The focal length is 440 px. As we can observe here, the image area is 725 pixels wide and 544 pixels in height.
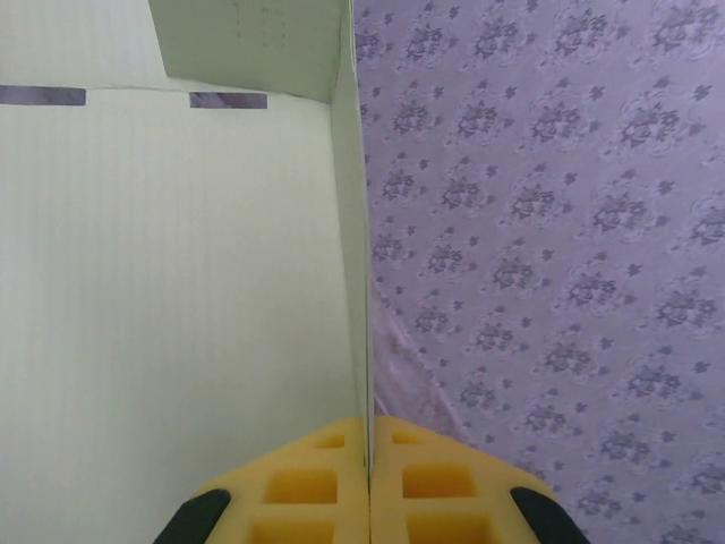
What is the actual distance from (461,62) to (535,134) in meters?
0.122

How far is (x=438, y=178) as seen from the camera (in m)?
0.555

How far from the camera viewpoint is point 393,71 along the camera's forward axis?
1.837 ft

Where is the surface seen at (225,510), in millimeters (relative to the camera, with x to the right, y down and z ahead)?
(-19, 33, 60)

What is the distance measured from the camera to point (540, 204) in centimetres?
49.8

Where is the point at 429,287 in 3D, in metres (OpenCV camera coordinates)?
(0.088, 0.020, 0.591)

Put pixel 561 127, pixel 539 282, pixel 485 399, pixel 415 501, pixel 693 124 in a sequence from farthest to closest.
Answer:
pixel 485 399 > pixel 539 282 > pixel 561 127 > pixel 693 124 > pixel 415 501

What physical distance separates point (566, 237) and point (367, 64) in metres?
0.333

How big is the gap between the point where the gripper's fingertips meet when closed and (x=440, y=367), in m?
0.532

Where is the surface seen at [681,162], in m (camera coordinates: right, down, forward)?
(0.307, -0.106, 0.423)

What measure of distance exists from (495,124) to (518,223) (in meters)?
0.118

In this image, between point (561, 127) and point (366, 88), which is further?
point (366, 88)

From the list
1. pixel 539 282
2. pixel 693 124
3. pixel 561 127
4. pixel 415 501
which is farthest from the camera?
pixel 539 282

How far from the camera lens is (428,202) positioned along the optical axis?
56.9 centimetres

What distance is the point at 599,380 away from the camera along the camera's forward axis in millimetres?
500

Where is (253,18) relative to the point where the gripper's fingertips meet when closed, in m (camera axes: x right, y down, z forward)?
(-0.027, -0.096, 0.011)

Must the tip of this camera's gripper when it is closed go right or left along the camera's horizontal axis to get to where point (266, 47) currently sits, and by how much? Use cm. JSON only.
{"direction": "left", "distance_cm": 2.6}

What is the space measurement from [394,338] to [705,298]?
1.111ft

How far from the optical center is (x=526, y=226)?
1.677ft

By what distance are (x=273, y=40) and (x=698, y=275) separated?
48.3 cm

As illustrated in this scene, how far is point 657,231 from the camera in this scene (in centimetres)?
44.4

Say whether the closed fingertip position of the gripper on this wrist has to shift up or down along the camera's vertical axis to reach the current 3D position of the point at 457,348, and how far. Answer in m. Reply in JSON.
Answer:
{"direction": "down", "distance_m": 0.066}

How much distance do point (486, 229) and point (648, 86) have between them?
212 mm

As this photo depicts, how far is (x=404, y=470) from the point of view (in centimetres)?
7.0

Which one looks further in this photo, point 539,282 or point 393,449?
point 539,282

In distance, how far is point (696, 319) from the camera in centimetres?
44.1
